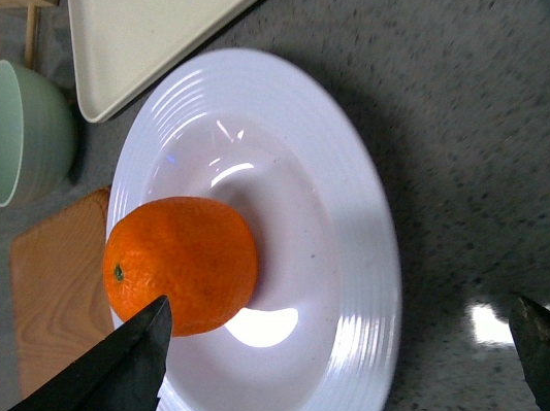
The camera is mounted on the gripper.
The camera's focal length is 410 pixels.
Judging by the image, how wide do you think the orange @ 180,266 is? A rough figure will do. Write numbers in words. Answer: seven centimetres
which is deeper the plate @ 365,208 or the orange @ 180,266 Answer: the orange
